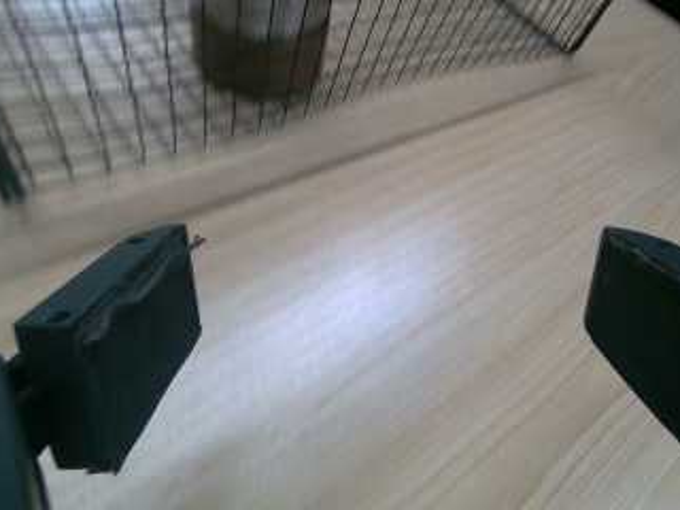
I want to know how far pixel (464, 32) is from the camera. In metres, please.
I'd say 0.325 m.

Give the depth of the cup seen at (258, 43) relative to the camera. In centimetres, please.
21.6 cm, roughly.

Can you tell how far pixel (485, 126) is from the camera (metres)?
0.266 m or so.

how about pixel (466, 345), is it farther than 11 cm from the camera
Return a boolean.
true

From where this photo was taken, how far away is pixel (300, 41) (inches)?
8.5 in.

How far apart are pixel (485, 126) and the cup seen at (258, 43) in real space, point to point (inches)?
roughly 5.3 in

